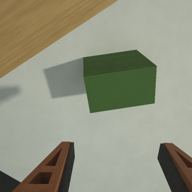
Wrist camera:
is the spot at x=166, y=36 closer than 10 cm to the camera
No
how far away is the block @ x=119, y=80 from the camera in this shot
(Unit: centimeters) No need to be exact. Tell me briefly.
Measured from the camera, the block @ x=119, y=80 is 18 cm away.
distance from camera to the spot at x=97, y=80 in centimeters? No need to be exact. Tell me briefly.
The distance between the lens and the spot at x=97, y=80 is 18 cm.
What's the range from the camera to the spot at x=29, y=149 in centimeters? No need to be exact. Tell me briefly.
The camera is separated from the spot at x=29, y=149 by 32 cm.
